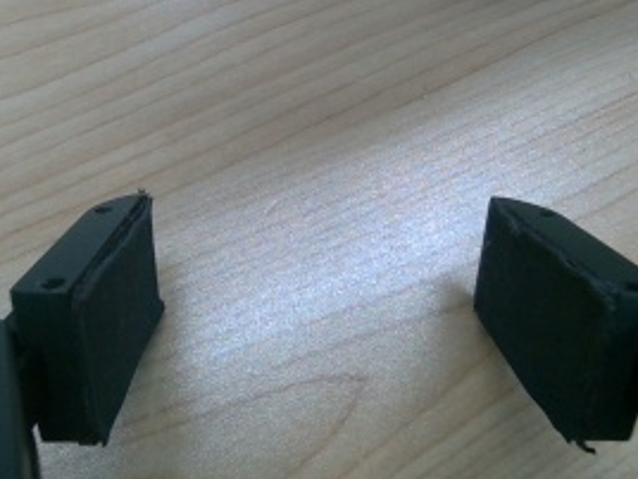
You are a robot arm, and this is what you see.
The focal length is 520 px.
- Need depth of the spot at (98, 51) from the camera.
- Roughly 5.2 inches.
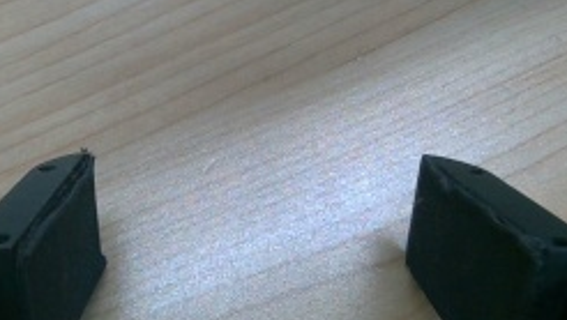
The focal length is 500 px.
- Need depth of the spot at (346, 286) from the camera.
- Roughly 4.1 inches.
